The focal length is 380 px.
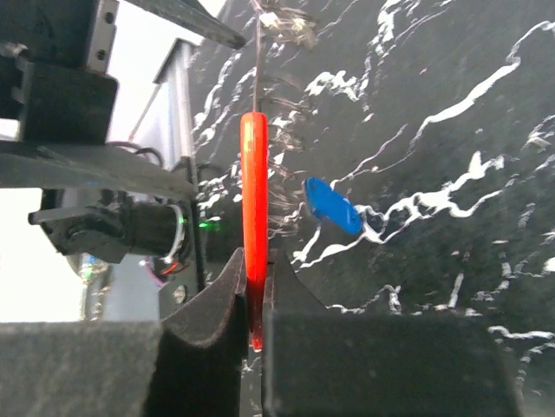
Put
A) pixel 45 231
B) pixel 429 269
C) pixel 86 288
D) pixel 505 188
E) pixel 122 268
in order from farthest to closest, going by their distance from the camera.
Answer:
1. pixel 86 288
2. pixel 122 268
3. pixel 45 231
4. pixel 429 269
5. pixel 505 188

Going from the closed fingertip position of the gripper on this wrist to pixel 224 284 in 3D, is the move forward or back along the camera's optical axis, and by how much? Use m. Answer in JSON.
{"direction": "back", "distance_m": 0.047}

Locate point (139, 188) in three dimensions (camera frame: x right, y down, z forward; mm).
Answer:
(-68, -10, 185)

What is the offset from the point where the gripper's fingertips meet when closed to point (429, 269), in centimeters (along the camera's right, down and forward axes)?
(8.7, 1.3, 4.8)

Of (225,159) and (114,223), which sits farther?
(225,159)

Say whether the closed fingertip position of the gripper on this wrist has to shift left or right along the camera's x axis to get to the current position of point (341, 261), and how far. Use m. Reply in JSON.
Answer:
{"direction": "right", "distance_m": 0.049}

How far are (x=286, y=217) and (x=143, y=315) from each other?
1.051 ft

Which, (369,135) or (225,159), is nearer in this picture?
(369,135)

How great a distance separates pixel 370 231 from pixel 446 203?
5.0 centimetres

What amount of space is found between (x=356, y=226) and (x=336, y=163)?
0.05m

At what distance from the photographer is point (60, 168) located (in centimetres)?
17.4

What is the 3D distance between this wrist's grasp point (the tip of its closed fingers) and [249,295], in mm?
44

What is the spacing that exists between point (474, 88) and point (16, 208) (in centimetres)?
38.7

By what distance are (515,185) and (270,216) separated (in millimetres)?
188

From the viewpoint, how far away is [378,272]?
22.3cm

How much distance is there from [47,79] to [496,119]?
8.73 inches

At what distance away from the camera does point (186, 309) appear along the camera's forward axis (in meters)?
0.09

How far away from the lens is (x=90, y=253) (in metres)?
0.38

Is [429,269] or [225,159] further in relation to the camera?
[225,159]

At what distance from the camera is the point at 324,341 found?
3.2 cm

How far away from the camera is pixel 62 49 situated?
0.624 ft

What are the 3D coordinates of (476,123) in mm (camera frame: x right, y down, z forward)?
(102, -43, 190)

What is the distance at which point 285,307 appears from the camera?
0.279ft

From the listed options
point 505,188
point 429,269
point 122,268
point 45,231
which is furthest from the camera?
point 122,268

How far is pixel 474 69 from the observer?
0.643ft

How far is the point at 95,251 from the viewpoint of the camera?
377 mm

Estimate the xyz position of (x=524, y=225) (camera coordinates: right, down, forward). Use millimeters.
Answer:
(110, 8, 165)
